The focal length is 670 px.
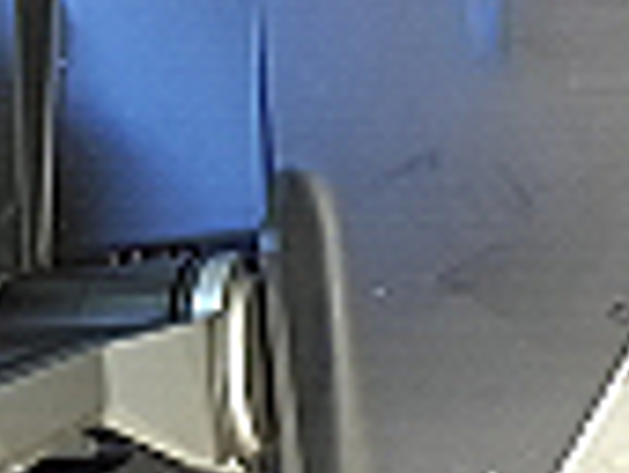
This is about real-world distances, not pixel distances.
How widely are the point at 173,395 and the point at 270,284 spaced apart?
0.096 m

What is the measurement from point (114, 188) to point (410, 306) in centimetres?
22.1

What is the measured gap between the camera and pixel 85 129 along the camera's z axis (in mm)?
477

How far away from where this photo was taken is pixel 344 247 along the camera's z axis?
1.313 ft

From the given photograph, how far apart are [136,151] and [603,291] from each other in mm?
303

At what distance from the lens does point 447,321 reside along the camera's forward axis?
390 mm

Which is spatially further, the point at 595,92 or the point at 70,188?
the point at 70,188

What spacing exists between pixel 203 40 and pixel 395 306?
0.755 ft

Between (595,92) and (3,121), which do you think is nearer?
(595,92)

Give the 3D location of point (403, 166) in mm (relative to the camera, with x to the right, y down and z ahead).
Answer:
(50, -41, 403)

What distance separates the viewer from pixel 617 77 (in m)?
0.388

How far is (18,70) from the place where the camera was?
46.0cm

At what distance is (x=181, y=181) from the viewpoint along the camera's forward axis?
45.2 centimetres

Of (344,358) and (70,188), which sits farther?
(70,188)

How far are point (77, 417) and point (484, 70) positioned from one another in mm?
294

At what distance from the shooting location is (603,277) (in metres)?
0.382

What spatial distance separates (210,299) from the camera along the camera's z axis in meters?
0.332

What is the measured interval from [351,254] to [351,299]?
26 millimetres

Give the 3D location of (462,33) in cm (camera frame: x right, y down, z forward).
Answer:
(8.3, -11.7, 40.4)

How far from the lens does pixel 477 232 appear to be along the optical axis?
15.51 inches

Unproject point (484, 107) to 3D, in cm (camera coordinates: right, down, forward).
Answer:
(9.5, -7.3, 39.9)
